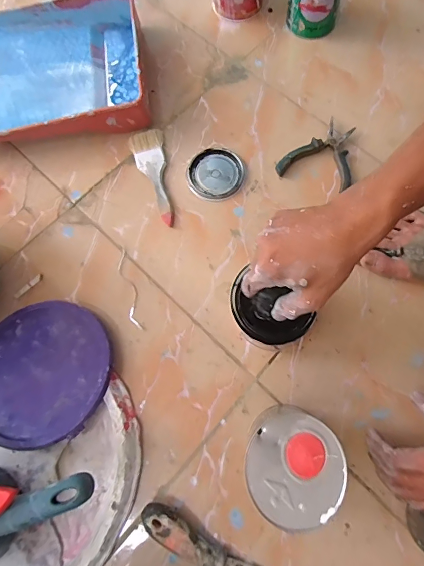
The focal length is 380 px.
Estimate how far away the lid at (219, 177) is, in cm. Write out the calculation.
Opposite edges: (186, 174), (245, 174)
Actual span ≈ 10.0 cm
Span in pixels = 245 − 186 = 59 px
Depth = focal length × actual span / span in pixels = 380 × 10.0 / 59 = 64.4 cm
